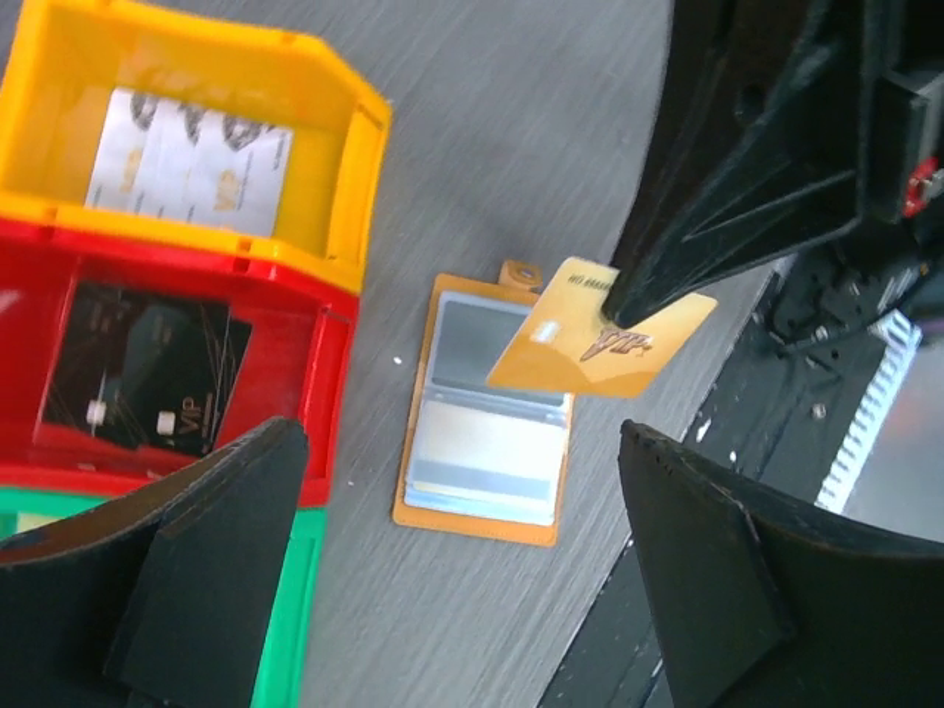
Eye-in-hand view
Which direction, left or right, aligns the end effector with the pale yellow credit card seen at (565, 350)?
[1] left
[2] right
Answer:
2
